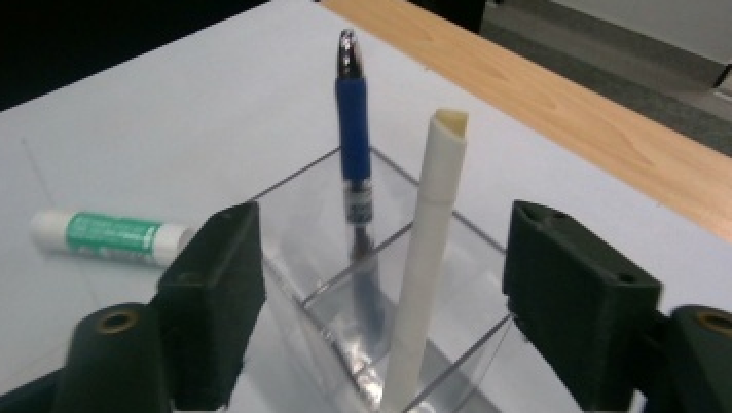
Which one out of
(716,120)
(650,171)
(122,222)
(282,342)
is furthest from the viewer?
(716,120)

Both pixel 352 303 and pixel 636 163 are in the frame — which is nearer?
pixel 352 303

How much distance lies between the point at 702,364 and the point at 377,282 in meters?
0.12

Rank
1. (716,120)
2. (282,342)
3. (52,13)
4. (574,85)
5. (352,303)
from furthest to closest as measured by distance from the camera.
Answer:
(716,120) > (52,13) > (574,85) > (282,342) > (352,303)

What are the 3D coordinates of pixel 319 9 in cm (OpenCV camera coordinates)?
(-4.8, -20.2, 45.5)

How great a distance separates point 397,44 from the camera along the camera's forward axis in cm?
44.4

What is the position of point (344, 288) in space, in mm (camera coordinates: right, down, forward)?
(-7, 28, 150)

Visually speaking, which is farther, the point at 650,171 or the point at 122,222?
the point at 650,171

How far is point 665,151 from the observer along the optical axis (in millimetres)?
341

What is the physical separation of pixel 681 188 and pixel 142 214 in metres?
0.37

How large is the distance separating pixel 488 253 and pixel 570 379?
0.07 meters

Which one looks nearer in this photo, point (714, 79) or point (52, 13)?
point (52, 13)

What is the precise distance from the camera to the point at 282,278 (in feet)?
0.45

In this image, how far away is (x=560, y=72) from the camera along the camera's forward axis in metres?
1.48

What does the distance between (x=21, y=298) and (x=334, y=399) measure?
195 millimetres

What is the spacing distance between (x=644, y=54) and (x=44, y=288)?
1722 mm

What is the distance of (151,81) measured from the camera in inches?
15.13

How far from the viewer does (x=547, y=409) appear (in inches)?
8.17

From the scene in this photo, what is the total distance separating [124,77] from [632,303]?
429 mm

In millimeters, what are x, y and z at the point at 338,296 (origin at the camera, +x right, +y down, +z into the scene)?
(-10, 31, 151)

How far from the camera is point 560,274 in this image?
0.268 ft

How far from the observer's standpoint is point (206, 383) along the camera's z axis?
0.07 m

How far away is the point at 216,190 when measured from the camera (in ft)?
0.98
